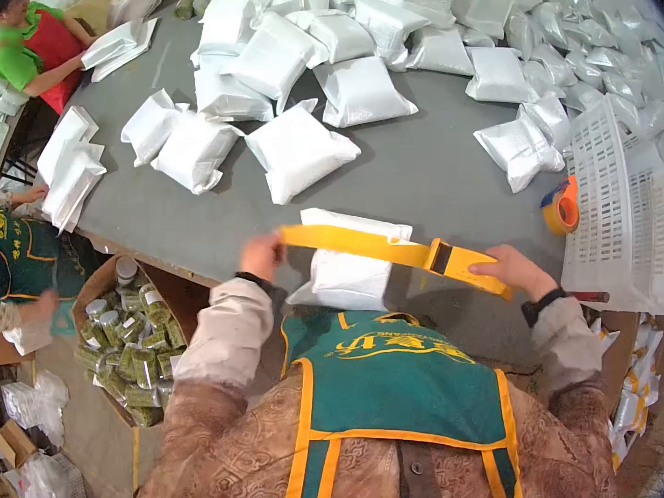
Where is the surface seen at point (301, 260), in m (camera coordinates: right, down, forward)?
(-0.064, 0.023, 0.604)

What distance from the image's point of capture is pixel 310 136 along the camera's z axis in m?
0.57

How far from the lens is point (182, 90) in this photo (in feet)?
2.25

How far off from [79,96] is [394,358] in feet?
4.63

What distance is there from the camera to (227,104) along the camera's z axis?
22.02 inches

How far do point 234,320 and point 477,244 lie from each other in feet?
1.81

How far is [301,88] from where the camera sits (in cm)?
62.9

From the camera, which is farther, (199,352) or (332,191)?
(332,191)

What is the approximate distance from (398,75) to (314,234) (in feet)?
1.65

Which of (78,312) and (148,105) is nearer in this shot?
(148,105)

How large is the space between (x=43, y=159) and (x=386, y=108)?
1272 millimetres

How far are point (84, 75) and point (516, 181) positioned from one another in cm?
157.9

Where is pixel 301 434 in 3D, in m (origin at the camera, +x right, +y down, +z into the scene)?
(-0.019, 0.139, 0.181)

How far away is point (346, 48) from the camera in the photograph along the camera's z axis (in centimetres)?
53.0

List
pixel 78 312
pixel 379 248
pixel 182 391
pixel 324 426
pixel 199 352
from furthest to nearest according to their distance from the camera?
pixel 78 312 > pixel 379 248 > pixel 199 352 > pixel 182 391 > pixel 324 426

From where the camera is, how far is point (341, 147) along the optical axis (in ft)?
1.88

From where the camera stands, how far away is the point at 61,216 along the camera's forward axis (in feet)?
1.93

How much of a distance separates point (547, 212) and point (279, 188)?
0.67 m

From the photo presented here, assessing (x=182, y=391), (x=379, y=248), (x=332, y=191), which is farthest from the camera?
(x=332, y=191)

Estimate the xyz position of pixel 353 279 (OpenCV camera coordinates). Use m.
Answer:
(0.039, 0.054, 0.512)

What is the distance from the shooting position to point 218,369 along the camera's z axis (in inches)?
12.99

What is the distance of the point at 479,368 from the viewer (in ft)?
0.87
